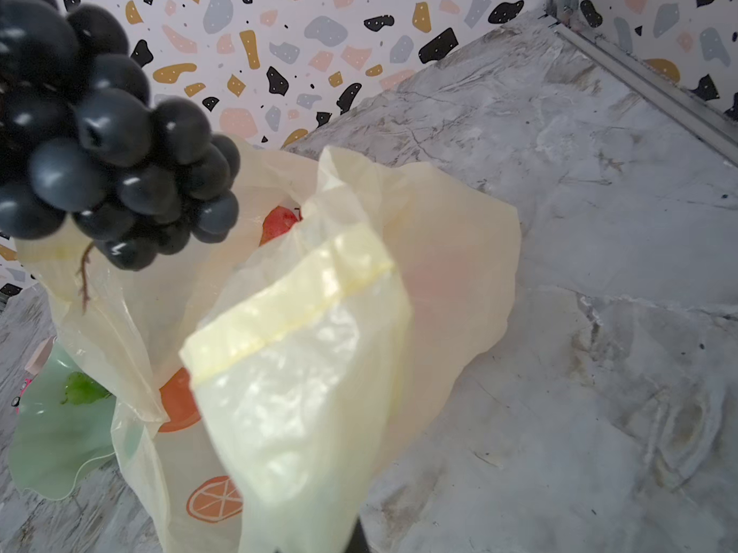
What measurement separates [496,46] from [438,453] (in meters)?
0.501

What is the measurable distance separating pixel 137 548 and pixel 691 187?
1.905ft

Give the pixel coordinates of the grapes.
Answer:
(39, 122)

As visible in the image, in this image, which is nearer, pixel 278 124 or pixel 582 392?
pixel 582 392

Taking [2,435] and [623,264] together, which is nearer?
[623,264]

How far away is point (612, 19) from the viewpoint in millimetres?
499

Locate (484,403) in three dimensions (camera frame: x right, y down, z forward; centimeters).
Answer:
(8.8, 9.2, 29.5)

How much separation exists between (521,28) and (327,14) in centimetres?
26.9

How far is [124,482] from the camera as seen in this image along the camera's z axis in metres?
0.366

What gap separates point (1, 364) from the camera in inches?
22.91

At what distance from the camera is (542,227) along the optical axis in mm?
357

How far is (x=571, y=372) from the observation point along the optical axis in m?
0.288

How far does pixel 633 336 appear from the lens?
0.287m

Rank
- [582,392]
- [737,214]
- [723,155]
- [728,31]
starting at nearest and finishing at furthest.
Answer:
[582,392] < [737,214] < [723,155] < [728,31]

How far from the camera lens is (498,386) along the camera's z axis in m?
0.298

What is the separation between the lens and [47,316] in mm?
606

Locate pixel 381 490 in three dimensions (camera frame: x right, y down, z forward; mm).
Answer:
(8, 156, 286)

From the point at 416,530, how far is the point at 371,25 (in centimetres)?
56.8
